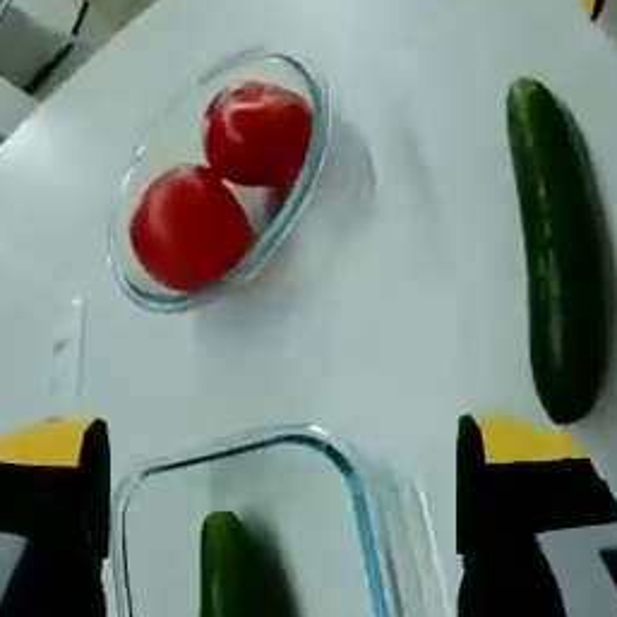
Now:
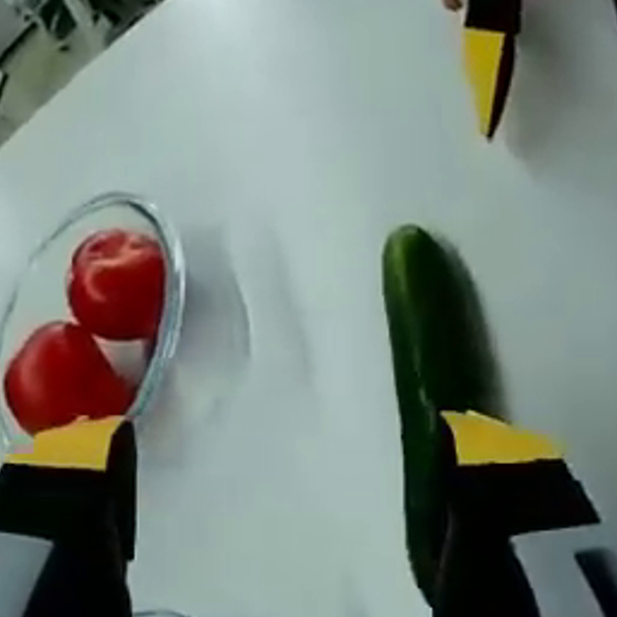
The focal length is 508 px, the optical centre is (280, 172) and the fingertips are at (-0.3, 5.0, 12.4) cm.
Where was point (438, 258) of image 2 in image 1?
[555, 108]
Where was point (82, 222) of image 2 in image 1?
[215, 79]
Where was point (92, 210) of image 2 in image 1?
[227, 66]
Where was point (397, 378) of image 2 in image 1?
[525, 201]
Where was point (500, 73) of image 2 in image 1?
out of view
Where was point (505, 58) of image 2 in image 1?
out of view
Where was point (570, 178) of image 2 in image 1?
out of view
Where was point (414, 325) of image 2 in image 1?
[539, 155]
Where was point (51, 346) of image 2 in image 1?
[181, 189]
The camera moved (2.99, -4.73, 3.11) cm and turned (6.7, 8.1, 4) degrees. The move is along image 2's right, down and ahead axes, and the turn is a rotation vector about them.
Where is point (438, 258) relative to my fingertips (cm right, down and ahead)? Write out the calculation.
Match in image 1: (555, 108)
Lens distortion: too large to triangulate
Estimated depth: about 20.0 cm
Right of the camera: about 6.5 cm
Down from the camera: about 3.5 cm
From the fingertips = (right, down, depth) - fingertips = (6.5, 3.5, 20.0) - (-0.3, 5.0, 12.4) = (6.8, -1.5, 7.6) cm
Between the fingers? no
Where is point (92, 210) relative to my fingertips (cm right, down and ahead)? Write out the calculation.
Match in image 1: (227, 66)
Lens distortion: small
Without the rotation = (227, 66) rotated by (-6.7, -8.1, -4) degrees = (149, 131)
Parallax in y = 131 - 210 = -79 px
Pixels from centre = 131 - 172 = -41 px
Depth = (focal length * move down - pixels from centre * move ahead) / parallax = (508 * (-4.73) - (-41) * 3.11) / (-79) = (-2402.84 - (-127.51)) / (-79) = -2275.33 / (-79) = 28.8 cm
Right of the camera: about -11.2 cm
Down from the camera: about 2.2 cm
From the fingertips = (right, down, depth) - fingertips = (-11.2, 2.2, 28.8) - (-0.3, 5.0, 12.4) = (-10.9, -2.8, 16.4) cm
Between the fingers? no
